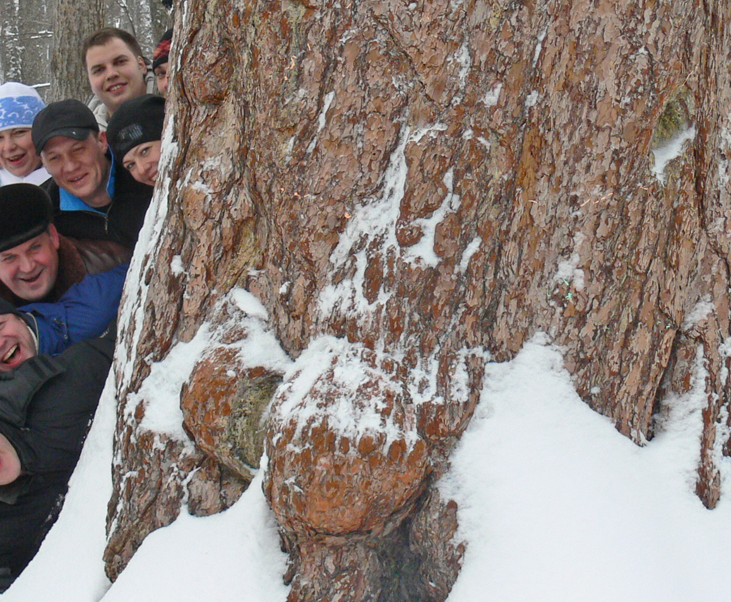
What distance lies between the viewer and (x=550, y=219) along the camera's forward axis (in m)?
2.00

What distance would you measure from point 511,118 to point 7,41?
47.6 ft

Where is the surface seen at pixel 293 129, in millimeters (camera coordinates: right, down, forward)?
(-134, -327, 2004)

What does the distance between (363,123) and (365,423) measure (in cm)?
55

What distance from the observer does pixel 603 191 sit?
1999mm

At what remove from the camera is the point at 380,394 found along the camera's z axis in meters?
1.94

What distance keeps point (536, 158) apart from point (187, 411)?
84cm

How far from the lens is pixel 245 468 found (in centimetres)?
208

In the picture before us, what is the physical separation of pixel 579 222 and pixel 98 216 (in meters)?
1.96

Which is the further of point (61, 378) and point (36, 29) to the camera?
point (36, 29)

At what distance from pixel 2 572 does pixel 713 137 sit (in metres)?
2.08

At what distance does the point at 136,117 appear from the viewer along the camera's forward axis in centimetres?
332

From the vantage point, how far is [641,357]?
2082 millimetres

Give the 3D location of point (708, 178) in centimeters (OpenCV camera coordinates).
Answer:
(71, -25, 210)

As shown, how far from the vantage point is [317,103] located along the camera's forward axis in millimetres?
1975

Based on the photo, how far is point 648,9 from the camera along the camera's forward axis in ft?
6.42

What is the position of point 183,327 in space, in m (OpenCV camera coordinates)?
(-0.36, 0.05, 2.18)

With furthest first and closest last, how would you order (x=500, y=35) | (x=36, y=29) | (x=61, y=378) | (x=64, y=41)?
1. (x=36, y=29)
2. (x=64, y=41)
3. (x=61, y=378)
4. (x=500, y=35)

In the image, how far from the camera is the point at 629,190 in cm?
201

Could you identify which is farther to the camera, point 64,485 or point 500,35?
point 64,485

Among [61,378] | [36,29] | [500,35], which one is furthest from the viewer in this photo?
[36,29]

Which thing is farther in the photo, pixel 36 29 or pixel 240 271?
pixel 36 29

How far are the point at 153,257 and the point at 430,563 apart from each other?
34.1 inches
